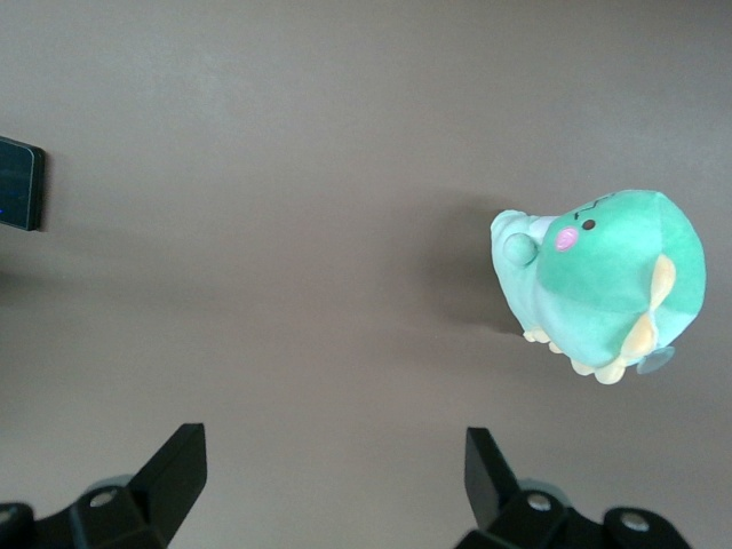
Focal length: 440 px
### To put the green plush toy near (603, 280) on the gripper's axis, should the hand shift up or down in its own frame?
up

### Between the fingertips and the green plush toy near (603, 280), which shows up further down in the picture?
the fingertips

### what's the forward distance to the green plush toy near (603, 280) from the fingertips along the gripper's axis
about 12.0cm

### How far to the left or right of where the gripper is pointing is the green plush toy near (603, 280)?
right: 16.1cm

